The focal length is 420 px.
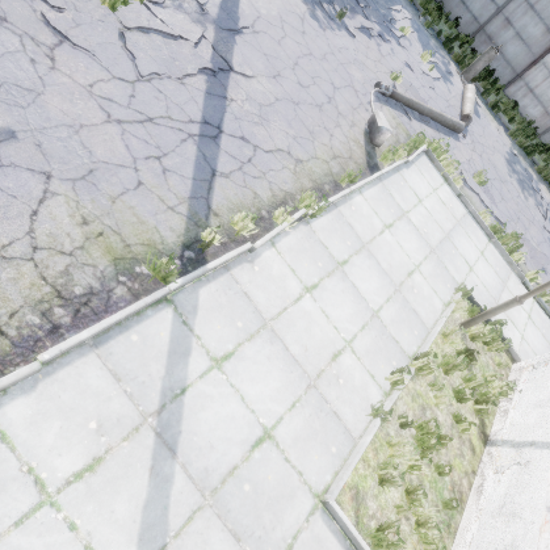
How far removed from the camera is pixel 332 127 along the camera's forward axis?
9.06 m

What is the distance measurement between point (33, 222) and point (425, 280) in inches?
268

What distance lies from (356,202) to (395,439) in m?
4.50

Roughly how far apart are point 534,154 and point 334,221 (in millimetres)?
14428

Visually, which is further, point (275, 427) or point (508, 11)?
point (508, 11)

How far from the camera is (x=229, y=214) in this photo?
6.17m

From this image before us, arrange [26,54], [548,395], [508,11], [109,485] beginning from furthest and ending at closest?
[508,11] > [548,395] > [26,54] > [109,485]

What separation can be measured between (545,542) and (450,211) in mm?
7621

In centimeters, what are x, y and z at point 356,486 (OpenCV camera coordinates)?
(105, 268, 522)

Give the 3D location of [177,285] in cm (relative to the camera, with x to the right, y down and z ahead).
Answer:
(-112, 13, 499)

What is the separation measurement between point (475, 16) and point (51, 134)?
21762mm

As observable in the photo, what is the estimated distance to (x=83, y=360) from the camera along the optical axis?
419cm

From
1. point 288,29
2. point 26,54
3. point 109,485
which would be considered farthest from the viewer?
point 288,29

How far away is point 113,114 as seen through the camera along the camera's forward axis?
230 inches

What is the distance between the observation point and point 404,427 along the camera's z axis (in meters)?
6.01

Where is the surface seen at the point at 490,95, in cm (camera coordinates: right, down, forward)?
(955, -793, 1822)

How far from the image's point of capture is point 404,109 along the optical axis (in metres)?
11.7

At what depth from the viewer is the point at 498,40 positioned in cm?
1953

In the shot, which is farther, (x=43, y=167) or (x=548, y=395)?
(x=548, y=395)

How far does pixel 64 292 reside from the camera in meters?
4.40

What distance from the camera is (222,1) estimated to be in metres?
8.70

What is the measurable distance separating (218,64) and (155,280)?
4.67 m

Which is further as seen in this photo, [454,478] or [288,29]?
[288,29]
